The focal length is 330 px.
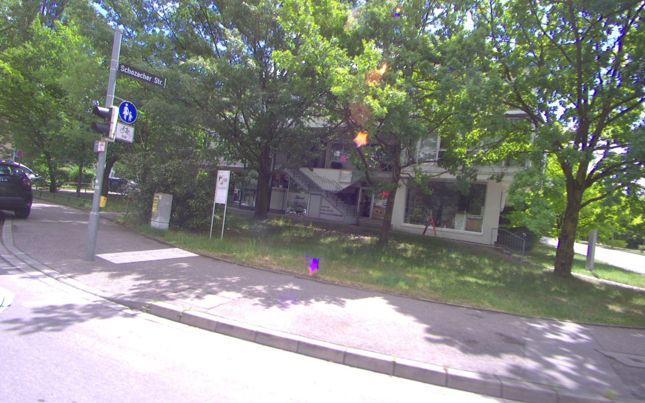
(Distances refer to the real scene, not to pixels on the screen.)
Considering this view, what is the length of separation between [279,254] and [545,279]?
326 inches

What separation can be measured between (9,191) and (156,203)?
3683 mm

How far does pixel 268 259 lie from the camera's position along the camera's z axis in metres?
8.12

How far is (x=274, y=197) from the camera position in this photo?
28373mm

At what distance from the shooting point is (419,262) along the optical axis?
10.5 metres

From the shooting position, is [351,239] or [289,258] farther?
[351,239]

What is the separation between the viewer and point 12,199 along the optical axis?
30.1 ft

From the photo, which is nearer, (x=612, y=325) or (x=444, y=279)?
(x=612, y=325)

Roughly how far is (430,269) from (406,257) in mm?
1683

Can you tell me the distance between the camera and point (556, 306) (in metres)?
6.92

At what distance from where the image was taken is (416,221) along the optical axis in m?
24.4

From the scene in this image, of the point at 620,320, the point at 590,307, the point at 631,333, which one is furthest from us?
the point at 590,307

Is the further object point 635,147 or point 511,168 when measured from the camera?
point 511,168

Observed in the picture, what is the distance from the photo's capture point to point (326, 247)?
1102 centimetres

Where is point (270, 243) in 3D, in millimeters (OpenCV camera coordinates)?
(-1759, 1048, 10944)

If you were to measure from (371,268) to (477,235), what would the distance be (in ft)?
41.3

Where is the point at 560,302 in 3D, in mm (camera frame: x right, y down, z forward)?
(5054, 1893, 7077)

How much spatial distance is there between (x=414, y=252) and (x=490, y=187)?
8.70m

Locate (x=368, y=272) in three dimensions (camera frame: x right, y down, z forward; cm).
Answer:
(106, 143, 795)

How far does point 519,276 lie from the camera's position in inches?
408

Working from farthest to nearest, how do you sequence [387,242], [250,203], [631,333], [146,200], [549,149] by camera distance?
[250,203] > [387,242] > [146,200] > [549,149] > [631,333]

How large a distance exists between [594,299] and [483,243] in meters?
10.8

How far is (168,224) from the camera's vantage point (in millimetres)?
10216
